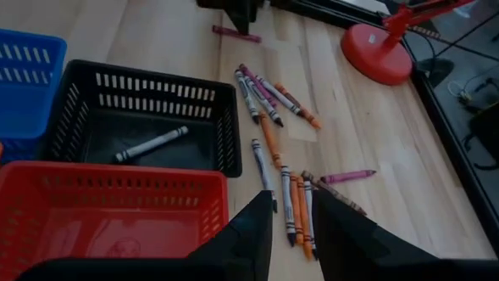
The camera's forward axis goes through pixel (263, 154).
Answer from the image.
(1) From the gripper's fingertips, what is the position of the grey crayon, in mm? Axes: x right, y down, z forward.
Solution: (-126, -28, 169)
